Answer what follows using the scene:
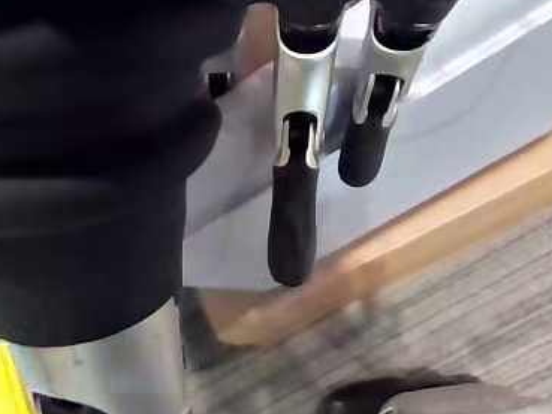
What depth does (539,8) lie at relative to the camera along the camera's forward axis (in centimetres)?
15.1

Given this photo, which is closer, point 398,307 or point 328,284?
point 328,284

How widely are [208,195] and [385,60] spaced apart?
6.6 cm

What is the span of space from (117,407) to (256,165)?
0.296 ft

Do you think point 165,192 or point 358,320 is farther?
point 358,320

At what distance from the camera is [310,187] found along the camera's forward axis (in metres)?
0.126

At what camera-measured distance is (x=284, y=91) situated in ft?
0.368

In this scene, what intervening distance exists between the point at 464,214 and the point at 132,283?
43.4 centimetres

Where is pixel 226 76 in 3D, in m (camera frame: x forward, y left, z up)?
(0.130, 0.014, 0.037)

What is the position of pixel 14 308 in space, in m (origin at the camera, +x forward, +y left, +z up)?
(0.058, 0.036, -0.014)

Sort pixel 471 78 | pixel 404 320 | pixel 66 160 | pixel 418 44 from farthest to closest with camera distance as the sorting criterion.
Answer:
pixel 404 320, pixel 471 78, pixel 418 44, pixel 66 160

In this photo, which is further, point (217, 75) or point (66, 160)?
point (217, 75)

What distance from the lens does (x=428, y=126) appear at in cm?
20.5

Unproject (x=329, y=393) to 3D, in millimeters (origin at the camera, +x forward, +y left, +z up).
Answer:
(584, -71, -246)

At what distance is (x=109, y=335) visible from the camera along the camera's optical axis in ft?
0.204

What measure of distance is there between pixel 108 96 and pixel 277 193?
81 mm

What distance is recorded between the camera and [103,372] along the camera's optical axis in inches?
2.54

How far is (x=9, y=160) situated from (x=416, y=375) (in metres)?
0.601

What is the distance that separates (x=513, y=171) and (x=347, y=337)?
0.290 m

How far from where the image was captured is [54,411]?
0.222 feet

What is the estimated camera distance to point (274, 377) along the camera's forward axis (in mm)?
604

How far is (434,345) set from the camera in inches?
22.69

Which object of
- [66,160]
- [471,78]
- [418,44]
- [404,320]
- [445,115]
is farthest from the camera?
[404,320]
